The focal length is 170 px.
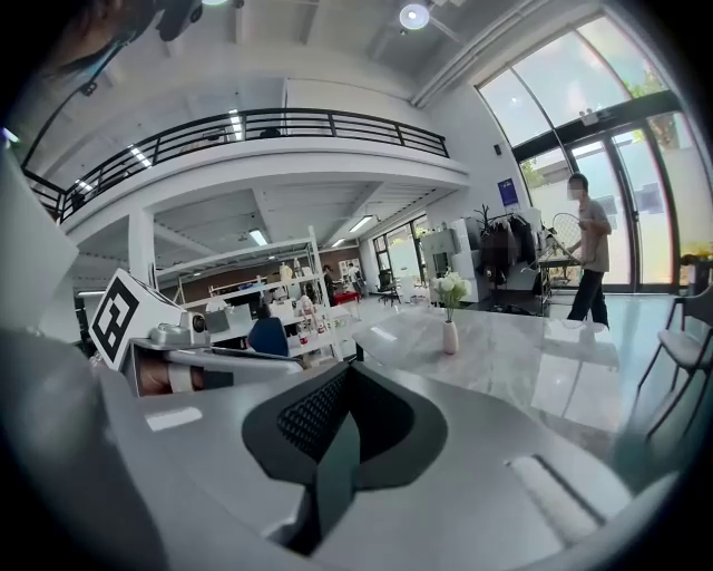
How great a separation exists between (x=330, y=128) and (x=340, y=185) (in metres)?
0.963

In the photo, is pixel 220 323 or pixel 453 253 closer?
pixel 220 323

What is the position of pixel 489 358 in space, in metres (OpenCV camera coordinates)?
(0.470, 0.269, 0.462)

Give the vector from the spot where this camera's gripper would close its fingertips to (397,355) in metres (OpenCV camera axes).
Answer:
(0.189, 0.259, 0.559)

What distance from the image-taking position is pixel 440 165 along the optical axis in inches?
97.88

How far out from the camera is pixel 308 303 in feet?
5.995

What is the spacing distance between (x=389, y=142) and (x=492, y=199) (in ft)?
7.270

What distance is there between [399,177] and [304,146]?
1.466 m

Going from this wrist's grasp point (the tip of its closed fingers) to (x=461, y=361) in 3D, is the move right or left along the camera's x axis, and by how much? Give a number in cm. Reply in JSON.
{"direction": "right", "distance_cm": 38.5}

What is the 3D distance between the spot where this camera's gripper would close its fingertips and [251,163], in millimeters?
2290

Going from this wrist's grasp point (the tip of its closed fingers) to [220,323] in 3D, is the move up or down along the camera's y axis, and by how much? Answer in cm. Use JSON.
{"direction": "down", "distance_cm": 46.4}

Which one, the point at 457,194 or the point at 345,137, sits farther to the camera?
the point at 457,194

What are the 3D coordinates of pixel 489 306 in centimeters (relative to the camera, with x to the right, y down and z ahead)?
(236.6, 43.9, 246.8)

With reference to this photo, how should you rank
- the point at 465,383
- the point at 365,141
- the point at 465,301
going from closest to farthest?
the point at 465,383 → the point at 365,141 → the point at 465,301

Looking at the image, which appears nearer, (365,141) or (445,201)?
(365,141)

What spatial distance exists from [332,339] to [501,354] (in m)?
1.718

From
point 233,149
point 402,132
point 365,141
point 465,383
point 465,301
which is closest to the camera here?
point 465,383

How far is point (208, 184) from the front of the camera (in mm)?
1362

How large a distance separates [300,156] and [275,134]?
79.4cm

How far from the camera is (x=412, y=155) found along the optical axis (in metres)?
2.220

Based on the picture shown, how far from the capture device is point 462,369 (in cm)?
46.1

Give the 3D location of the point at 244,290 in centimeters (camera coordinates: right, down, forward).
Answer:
(-118.3, 10.3, 164.4)

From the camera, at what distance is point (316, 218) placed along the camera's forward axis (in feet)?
13.187

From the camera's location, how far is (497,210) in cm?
248.7

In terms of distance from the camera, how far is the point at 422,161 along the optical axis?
231.9 centimetres

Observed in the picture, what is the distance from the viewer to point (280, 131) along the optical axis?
188.1 cm

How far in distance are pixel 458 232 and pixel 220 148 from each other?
4.138 m
